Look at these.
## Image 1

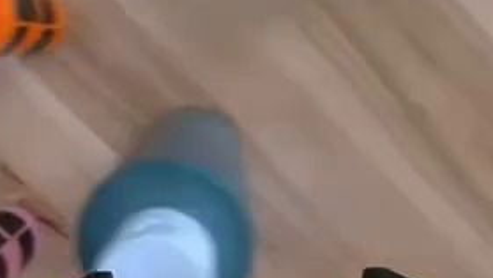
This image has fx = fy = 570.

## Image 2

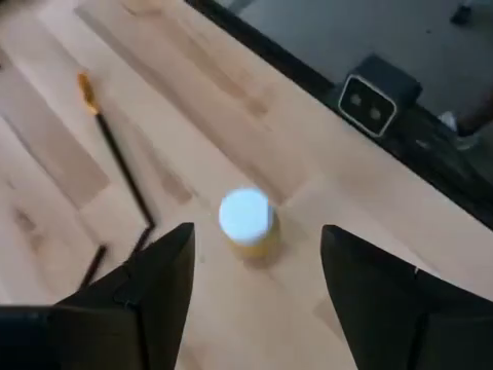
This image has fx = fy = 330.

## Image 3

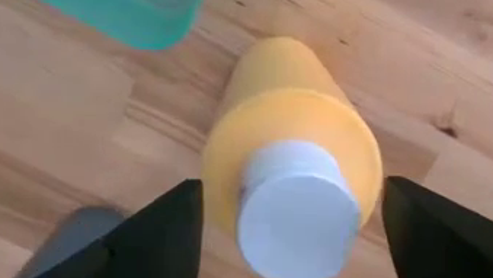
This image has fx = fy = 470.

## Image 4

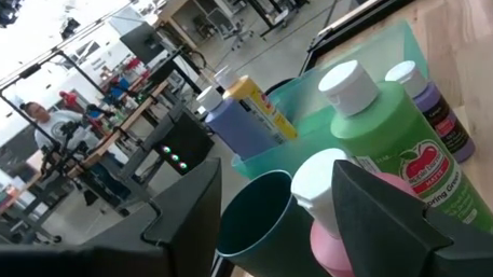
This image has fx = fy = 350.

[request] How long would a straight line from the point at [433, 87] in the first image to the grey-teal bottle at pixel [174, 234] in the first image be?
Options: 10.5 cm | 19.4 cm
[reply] 19.4 cm
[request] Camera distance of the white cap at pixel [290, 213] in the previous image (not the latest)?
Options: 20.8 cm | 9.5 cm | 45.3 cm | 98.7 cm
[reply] 9.5 cm
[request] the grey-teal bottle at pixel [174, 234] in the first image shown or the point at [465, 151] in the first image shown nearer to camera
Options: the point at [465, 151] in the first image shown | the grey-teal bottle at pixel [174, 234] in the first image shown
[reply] the grey-teal bottle at pixel [174, 234] in the first image shown
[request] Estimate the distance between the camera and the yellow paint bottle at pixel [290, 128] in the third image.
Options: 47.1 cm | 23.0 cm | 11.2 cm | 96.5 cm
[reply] 11.2 cm
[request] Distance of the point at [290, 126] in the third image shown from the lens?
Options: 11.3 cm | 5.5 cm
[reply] 11.3 cm
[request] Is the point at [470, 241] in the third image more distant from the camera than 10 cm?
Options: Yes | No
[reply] No
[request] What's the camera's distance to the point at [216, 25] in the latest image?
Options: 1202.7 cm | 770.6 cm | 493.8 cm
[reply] 493.8 cm
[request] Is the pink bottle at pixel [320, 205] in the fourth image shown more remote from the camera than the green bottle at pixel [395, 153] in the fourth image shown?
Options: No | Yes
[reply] No
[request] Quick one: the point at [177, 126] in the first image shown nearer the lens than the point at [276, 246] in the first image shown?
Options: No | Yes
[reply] Yes
